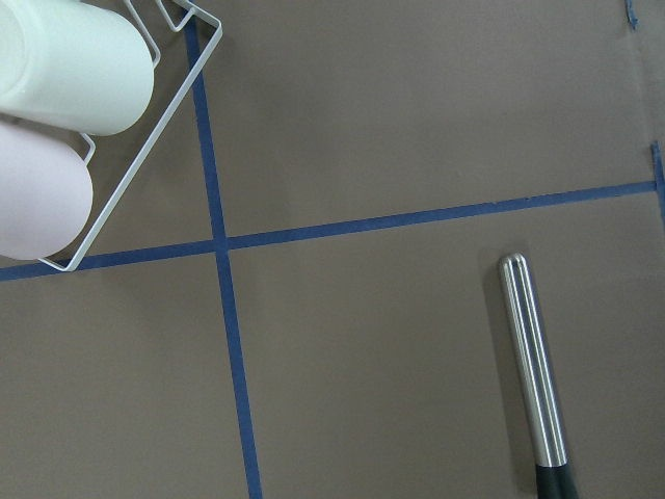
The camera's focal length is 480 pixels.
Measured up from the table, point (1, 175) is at 0.151 m.
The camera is 0.394 m above the table.
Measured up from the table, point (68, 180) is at 0.108 m.
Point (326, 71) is 0.000 m above the table.
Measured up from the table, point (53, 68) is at 0.152 m.
